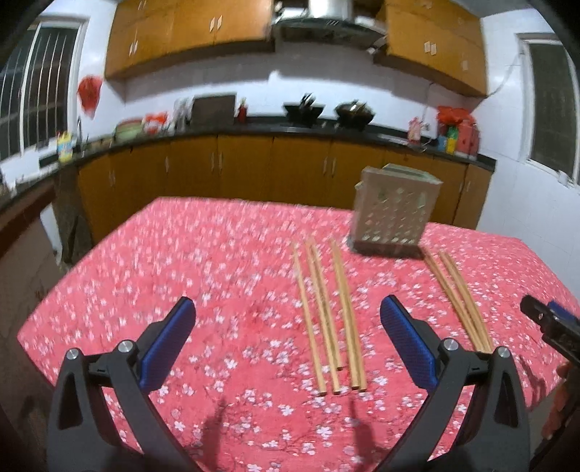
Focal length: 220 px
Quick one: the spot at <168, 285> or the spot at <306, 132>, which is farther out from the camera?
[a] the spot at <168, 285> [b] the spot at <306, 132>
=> [b]
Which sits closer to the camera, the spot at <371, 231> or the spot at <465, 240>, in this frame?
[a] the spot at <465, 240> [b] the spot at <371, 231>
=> [b]
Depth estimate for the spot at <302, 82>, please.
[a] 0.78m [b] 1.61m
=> [b]
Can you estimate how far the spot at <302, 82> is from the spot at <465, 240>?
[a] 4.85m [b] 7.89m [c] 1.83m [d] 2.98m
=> [c]
